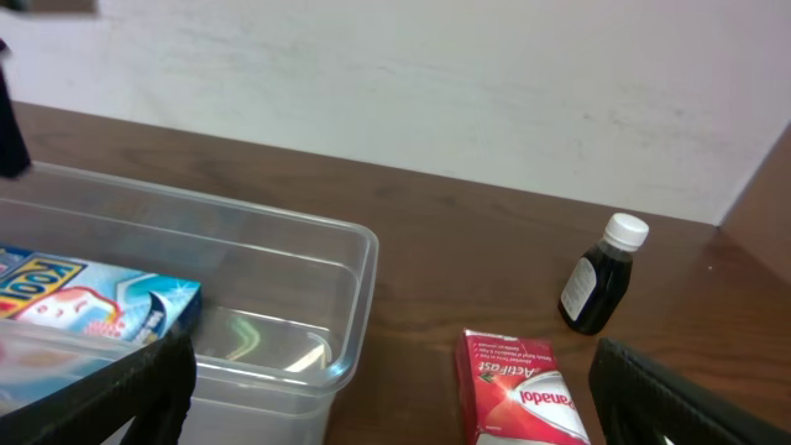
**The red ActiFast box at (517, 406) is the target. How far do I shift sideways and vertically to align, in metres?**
right: 0.077 and down: 0.136

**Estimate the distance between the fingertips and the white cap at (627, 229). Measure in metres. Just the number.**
0.303

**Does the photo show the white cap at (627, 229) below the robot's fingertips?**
no

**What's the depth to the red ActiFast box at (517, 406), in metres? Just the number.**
0.247

